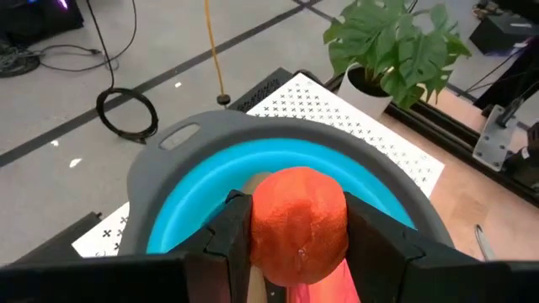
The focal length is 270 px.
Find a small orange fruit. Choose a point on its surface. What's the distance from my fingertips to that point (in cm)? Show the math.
Where the fingertips would meet: pixel (296, 202), depth ≈ 11.0 cm
Small orange fruit: pixel (300, 223), depth ≈ 8.7 cm
Ahead = object depth − fingertip depth = 8.7 − 11.0 = -2.3 cm
Right of the fingertips ≈ -0.1 cm
Down from the fingertips ≈ 0.3 cm
Total distance = √(ahead² + right² + down²) = √((-2.3)² + (-0.1)² + 0.3²) = 2.3 cm
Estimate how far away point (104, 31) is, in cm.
191.1
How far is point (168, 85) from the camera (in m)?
1.68
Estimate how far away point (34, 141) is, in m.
1.35
